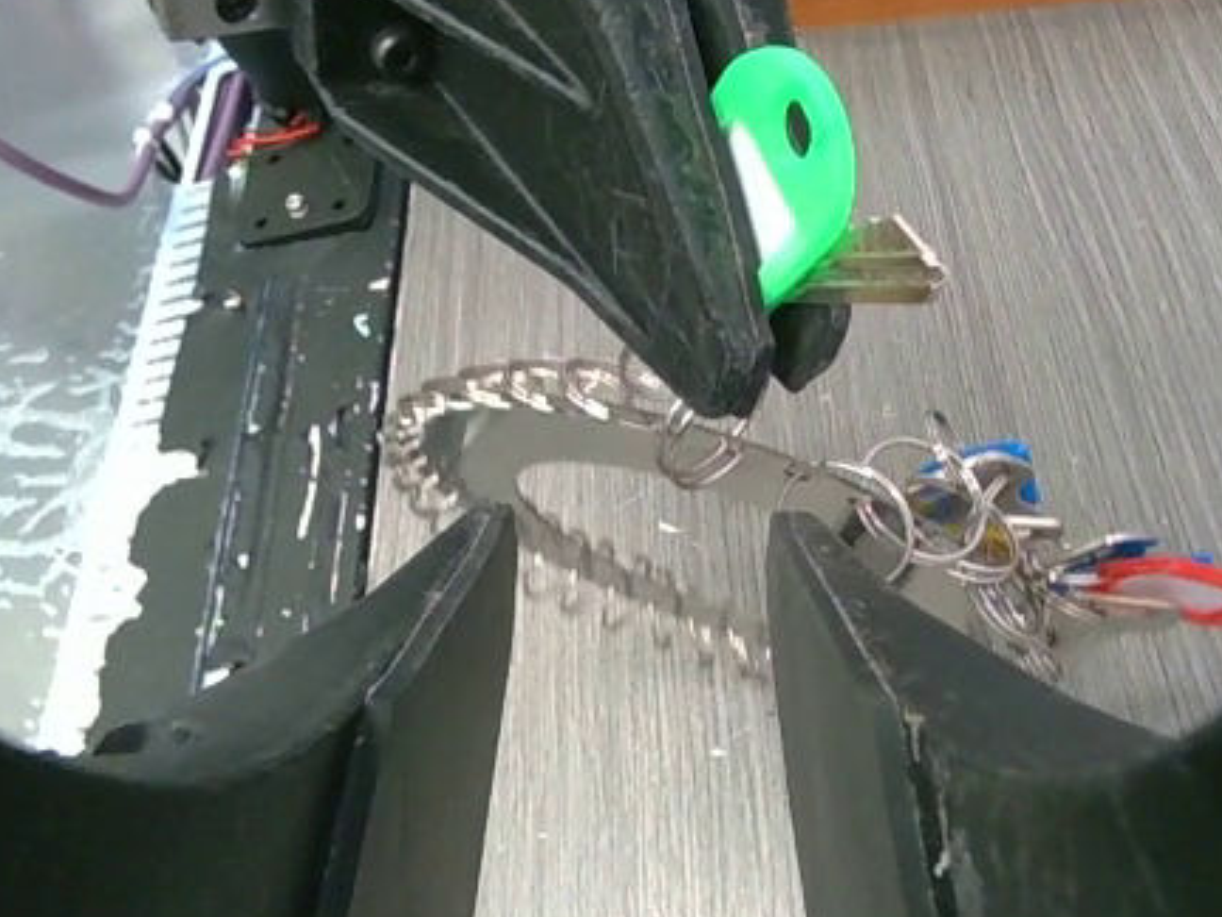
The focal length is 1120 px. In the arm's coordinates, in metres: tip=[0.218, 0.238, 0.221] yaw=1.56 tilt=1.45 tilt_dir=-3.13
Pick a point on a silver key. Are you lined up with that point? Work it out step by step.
Silver key: at (881, 261)
Where the gripper would land, going straight down: (816, 843)
Offset right in the image ≈ 0.036 m
Offset up in the image ≈ 0.003 m
Image right, in the arm's axes = (cos(yaw), sin(yaw)) = (cos(1.56), sin(1.56)) = (0.011, 1.000)
Image up, in the arm's axes = (-sin(yaw), cos(yaw)) = (-1.000, 0.011)
Move = offset right × image right + offset up × image up = 0.036 × (0.011, 1.000) + 0.003 × (-1.000, 0.011) = (-0.003, 0.036) m
Goal = tip + move = (0.218, 0.238) + (-0.003, 0.036) = (0.215, 0.274) m
Length of the move = √((-0.003)² + 0.036²) = 0.036 m
Lined up (within 0.02 m)? 0.036 ≥ 0.02, so no
